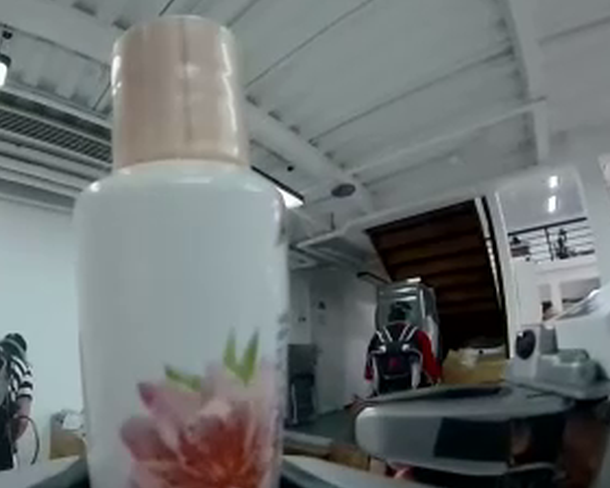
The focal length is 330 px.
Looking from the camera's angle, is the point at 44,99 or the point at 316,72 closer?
the point at 44,99

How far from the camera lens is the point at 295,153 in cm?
279.4

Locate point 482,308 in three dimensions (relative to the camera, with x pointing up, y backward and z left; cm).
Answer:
(-80.9, -464.4, -250.3)

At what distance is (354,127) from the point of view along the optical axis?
279.8 cm

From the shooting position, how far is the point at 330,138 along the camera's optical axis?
2.908 meters

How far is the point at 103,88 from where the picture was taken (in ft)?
6.235

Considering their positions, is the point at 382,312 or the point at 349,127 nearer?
the point at 349,127

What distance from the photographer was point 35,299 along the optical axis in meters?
2.103

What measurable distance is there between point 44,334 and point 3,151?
62.20 inches

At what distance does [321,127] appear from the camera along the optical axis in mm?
2758

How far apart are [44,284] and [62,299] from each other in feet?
0.696

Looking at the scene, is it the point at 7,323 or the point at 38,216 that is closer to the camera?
the point at 7,323

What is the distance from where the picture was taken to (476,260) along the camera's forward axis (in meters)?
4.287

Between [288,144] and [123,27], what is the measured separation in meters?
1.489

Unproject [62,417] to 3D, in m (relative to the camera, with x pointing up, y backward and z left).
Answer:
(-1.305, -1.770, 1.744)

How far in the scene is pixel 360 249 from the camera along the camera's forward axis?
516.1 centimetres

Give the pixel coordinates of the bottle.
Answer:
[186,391]

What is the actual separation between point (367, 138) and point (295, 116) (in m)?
0.706
